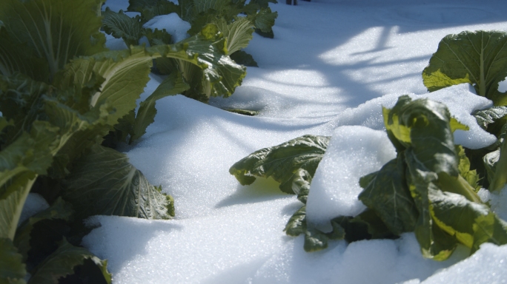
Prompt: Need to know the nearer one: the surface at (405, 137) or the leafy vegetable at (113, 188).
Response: surface at (405, 137)

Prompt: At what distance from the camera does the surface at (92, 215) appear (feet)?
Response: 4

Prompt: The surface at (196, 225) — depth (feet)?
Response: 4

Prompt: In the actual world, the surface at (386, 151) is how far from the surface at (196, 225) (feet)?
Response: 1

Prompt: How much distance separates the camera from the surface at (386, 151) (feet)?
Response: 4

